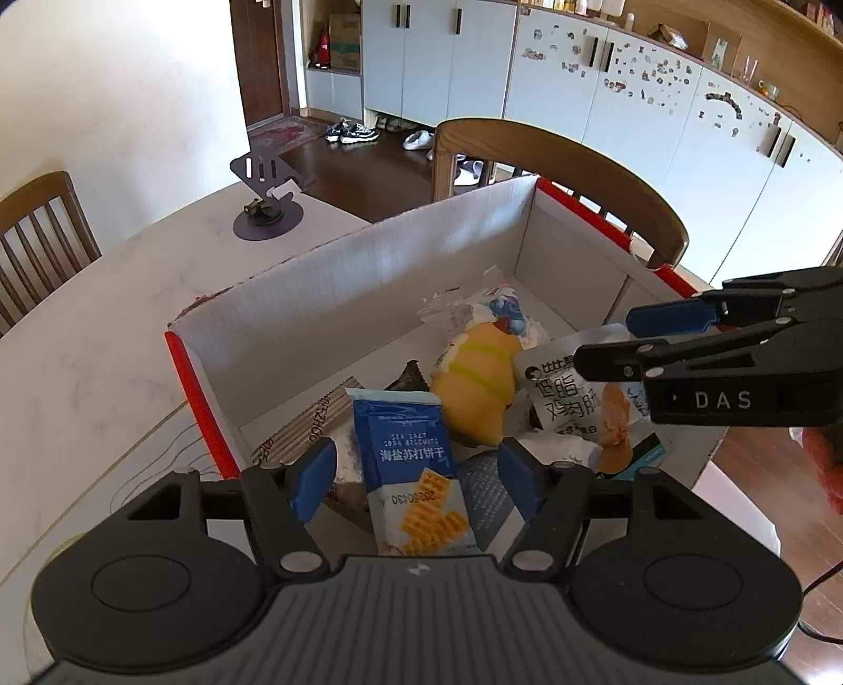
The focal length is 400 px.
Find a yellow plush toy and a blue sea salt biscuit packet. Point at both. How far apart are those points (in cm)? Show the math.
Yellow plush toy: at (472, 383), depth: about 20.7 cm
Blue sea salt biscuit packet: at (417, 505), depth: about 15.5 cm
Difference in the image plane: about 5.5 cm
Depth difference = 20.7 - 15.5 = 5.2 cm
Total distance = sqrt(difference in the image plane^2 + depth difference^2) = sqrt(5.5^2 + 5.2^2) = 7.6 cm
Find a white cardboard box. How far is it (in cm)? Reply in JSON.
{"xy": [256, 350], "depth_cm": 21.7}
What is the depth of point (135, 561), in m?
0.05
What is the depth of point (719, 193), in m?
1.15
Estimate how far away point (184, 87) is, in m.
0.74
